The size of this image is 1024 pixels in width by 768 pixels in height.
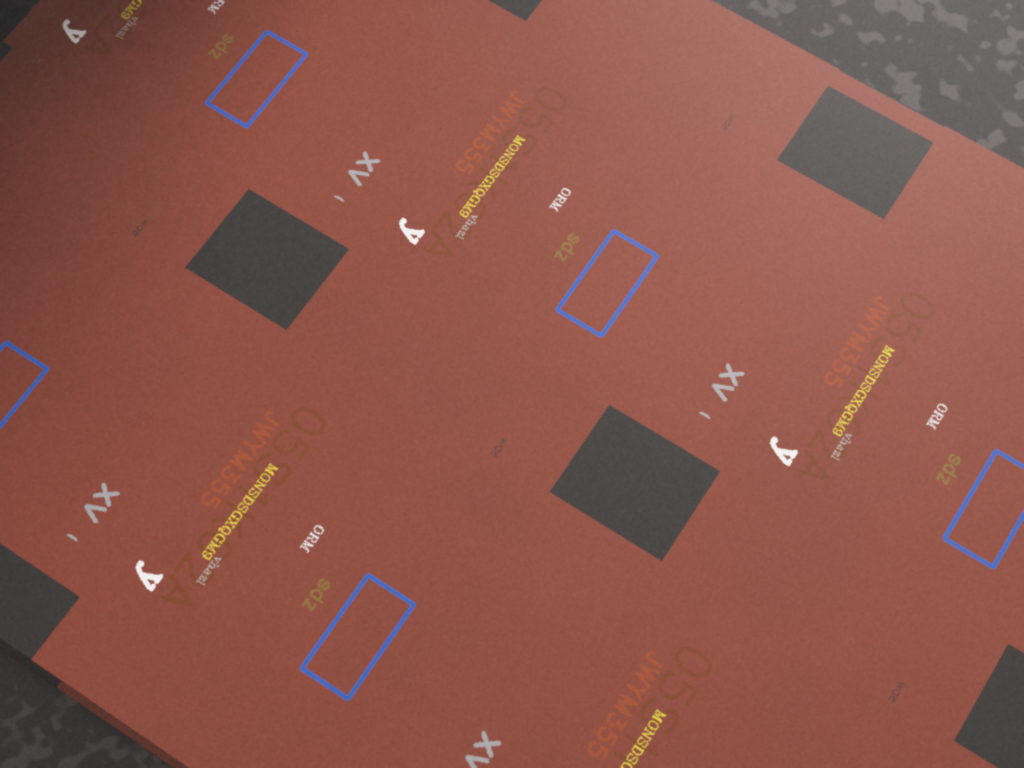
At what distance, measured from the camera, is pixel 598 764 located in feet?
0.946

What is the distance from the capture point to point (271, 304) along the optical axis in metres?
0.319

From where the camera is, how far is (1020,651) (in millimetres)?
296

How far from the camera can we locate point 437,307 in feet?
1.048

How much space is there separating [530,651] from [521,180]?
87 mm

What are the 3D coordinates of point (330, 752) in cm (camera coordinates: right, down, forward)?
(-2.9, 5.8, 28.9)

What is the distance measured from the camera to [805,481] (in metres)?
0.307

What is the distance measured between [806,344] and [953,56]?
0.271ft

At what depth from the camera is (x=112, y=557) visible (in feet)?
0.988

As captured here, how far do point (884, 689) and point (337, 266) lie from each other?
118 mm

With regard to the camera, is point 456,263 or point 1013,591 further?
point 456,263

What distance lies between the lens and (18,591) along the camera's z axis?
29.9cm

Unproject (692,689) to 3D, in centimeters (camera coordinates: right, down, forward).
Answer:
(2.9, 4.9, 29.3)

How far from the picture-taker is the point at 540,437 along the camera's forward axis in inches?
12.20

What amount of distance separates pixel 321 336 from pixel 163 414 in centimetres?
3.0

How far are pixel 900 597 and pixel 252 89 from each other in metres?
0.147

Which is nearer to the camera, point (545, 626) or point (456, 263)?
point (545, 626)

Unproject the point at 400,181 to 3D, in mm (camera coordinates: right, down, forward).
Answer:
(-20, -36, 329)

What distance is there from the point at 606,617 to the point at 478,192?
0.266 ft

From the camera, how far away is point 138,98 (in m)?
0.335
